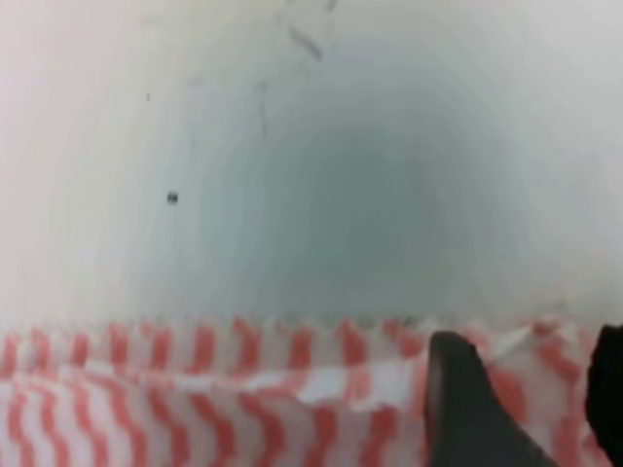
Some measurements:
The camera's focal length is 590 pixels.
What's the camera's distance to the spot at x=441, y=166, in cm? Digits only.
15.2

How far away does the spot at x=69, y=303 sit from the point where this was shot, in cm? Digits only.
19.1

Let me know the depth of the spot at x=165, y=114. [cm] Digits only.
18.7

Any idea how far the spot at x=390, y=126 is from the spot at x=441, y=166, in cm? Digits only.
1.8

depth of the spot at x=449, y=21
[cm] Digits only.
15.5

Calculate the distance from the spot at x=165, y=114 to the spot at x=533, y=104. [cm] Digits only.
10.8

